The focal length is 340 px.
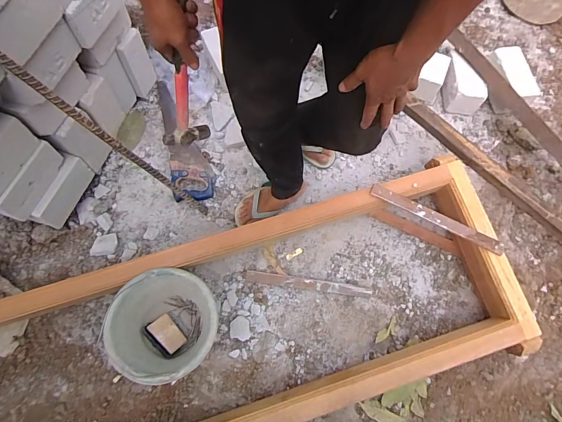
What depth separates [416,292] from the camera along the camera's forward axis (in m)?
1.02

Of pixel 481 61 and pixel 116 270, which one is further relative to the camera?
pixel 481 61

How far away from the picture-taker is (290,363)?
3.099ft

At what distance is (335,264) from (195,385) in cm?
51.1

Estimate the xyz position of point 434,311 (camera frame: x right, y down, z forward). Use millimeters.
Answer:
(452, 296, 1004)

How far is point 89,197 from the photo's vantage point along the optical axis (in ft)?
3.44

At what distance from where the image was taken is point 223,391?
35.33 inches

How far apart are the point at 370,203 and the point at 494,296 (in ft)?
1.31

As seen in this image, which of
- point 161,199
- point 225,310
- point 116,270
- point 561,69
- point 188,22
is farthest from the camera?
point 561,69

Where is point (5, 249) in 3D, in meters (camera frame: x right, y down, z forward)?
(-0.760, 0.105, 0.939)

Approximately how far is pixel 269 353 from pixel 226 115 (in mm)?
771

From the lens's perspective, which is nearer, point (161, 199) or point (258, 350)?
point (258, 350)

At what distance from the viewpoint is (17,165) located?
795 mm

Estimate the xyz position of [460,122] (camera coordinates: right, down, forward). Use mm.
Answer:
(625, -309, 1189)

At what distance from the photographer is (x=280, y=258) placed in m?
1.04

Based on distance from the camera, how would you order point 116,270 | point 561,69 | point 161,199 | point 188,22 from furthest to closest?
point 561,69 > point 161,199 > point 116,270 > point 188,22

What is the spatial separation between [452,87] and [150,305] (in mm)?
1165

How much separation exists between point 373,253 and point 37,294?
2.960ft

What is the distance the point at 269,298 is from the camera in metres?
1.00

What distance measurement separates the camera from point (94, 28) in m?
0.85

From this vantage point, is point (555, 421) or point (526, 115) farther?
point (526, 115)

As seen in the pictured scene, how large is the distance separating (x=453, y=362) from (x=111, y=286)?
865 mm

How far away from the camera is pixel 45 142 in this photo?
85.3 cm
